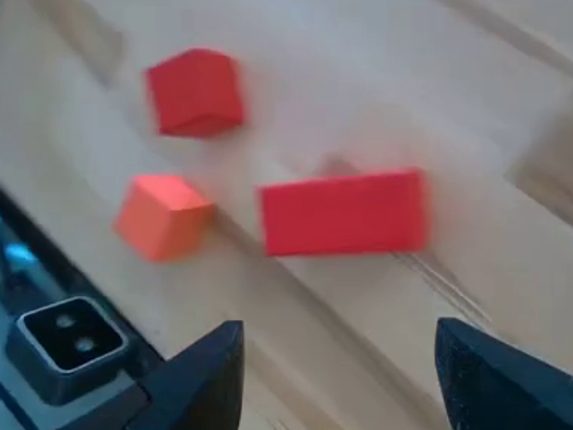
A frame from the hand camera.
Prompt: Turning the picture a quarter turn clockwise, is the long red block seen at x=343, y=212 then above or below the small red cube seen at x=194, y=92?
Options: above | below
Response: below

Prompt: If I crop a thin strip at a time from the left side, which of the long red block seen at x=343, y=212 or the small orange cube seen at x=164, y=217 stays in the picture longer?
Options: the small orange cube | the long red block
Response: the long red block

Prompt: Which side edge, left or right, could the small orange cube seen at x=164, y=217 reach only after the longer sideways trip?
Options: right | left
Response: right

Prompt: Cropping slivers off the image's upper edge, which object is lost sooner, the small red cube seen at x=194, y=92 or the long red block seen at x=343, y=212?
Options: the small red cube | the long red block
Response: the small red cube

